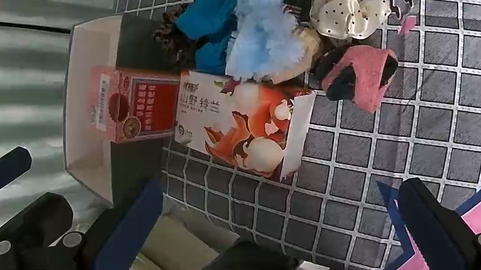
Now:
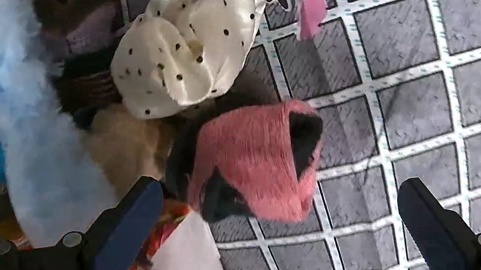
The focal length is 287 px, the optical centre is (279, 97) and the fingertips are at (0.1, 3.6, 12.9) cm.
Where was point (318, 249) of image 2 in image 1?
[365, 144]
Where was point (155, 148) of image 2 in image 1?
[314, 52]
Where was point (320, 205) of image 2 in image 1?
[377, 117]
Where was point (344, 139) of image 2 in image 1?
[401, 85]
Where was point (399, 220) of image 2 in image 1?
[413, 143]
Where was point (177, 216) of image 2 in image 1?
[306, 91]
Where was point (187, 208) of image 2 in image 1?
[311, 91]
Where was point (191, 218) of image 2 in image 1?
[310, 97]
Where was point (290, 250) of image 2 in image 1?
[350, 139]
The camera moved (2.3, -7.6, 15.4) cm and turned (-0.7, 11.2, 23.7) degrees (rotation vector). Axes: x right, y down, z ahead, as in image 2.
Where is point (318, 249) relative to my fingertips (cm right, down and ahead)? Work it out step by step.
Same point in image 1: (365, 144)
Lens distortion: too large to triangulate
Depth ~ 15.6 cm
Right of the camera ~ 2.4 cm
Down from the camera ~ 9.3 cm
From the fingertips = (right, down, depth) - fingertips = (2.4, 9.3, 15.6) - (0.1, 3.6, 12.9) = (2.3, 5.7, 2.7) cm
Is that point where the fingertips would close? no
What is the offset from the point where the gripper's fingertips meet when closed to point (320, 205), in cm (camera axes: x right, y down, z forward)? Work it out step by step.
Same point in image 1: (377, 117)
Lens distortion: too large to triangulate
Depth ~ 15.1 cm
Right of the camera ~ 2.3 cm
Down from the camera ~ 6.1 cm
From the fingertips = (right, down, depth) - fingertips = (2.3, 6.1, 15.1) - (0.1, 3.6, 12.9) = (2.2, 2.5, 2.2) cm
Is that point where the fingertips would close? no
